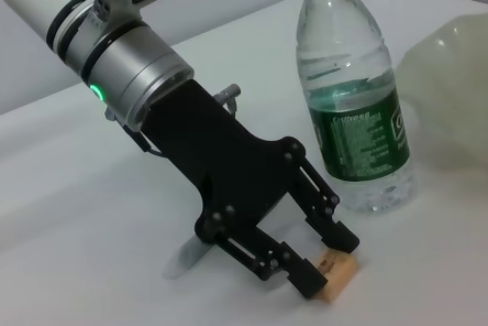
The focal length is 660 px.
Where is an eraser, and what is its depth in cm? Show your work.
Position in the image: (336, 271)
Opposite edges: (333, 302), (340, 252)
Apparent size = sqrt((340 - 333)**2 + (302 - 252)**2) = 50 px
Actual size ~ 3.2 cm
Distance = focal length * actual size / apparent size = 660 * 3.2 / 50 = 42.2 cm
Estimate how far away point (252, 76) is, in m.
0.737
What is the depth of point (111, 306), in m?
0.449
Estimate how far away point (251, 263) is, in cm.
37.9
